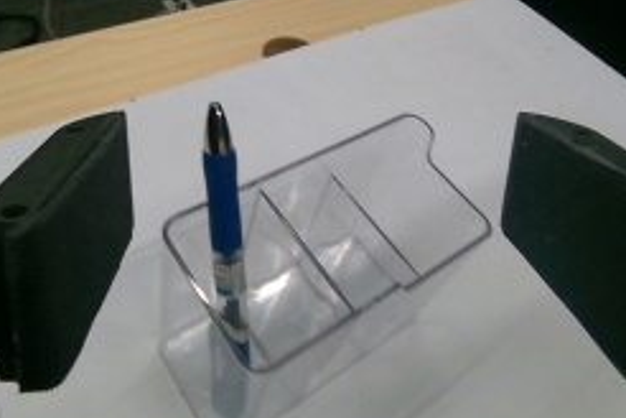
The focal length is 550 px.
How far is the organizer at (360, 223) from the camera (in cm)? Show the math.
Actual size ≈ 15.4 cm
Edges: (161, 356), (449, 183)
Apparent size = √((449 − 161)² + (356 − 183)²) = 336 px
Distance = focal length × actual size / apparent size = 550 × 15.4 / 336 = 25.2 cm
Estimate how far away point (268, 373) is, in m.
0.16
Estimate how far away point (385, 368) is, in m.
0.28
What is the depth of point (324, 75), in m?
0.41
